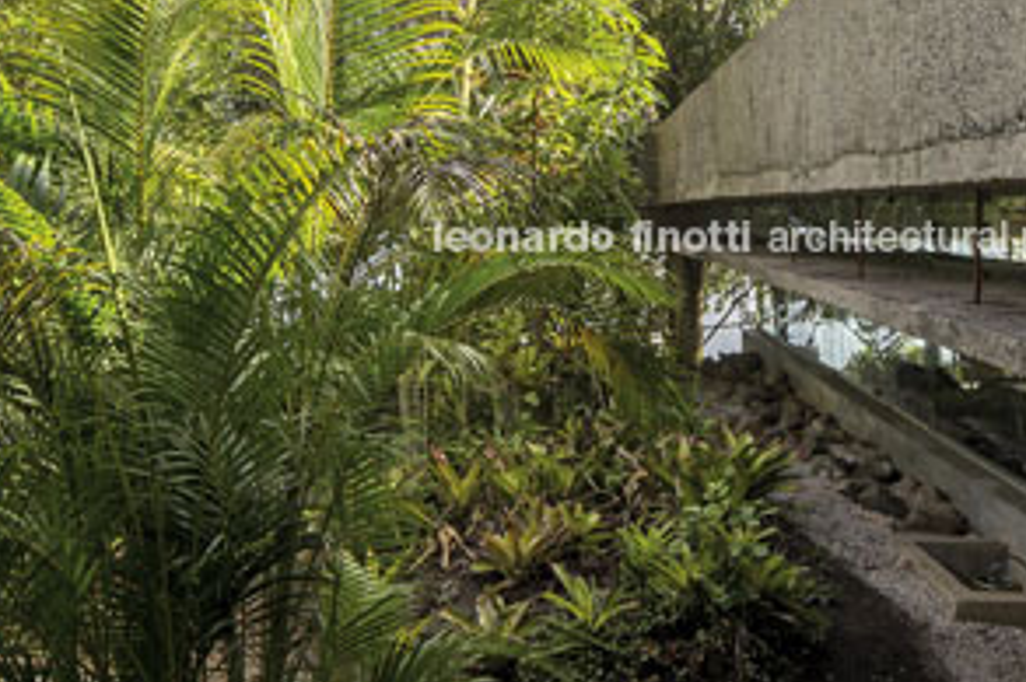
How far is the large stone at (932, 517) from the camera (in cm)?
539.8
